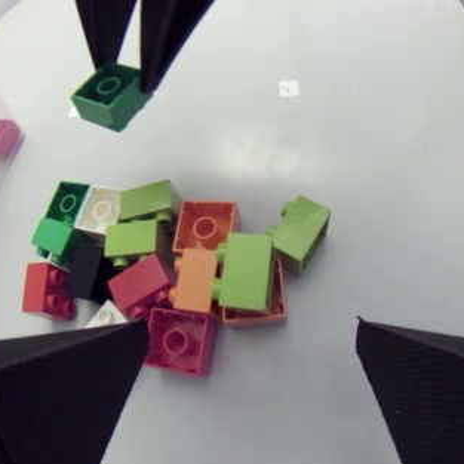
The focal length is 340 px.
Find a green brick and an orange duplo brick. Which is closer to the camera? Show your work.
Green brick: pixel (243, 286), depth ≈ 13.5 cm
Orange duplo brick: pixel (191, 294), depth ≈ 16.0 cm
Compare the depths: 13.5 < 16.0
Closer: green brick
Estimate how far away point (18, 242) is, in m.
0.224
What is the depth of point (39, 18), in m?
0.397
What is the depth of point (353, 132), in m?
0.220
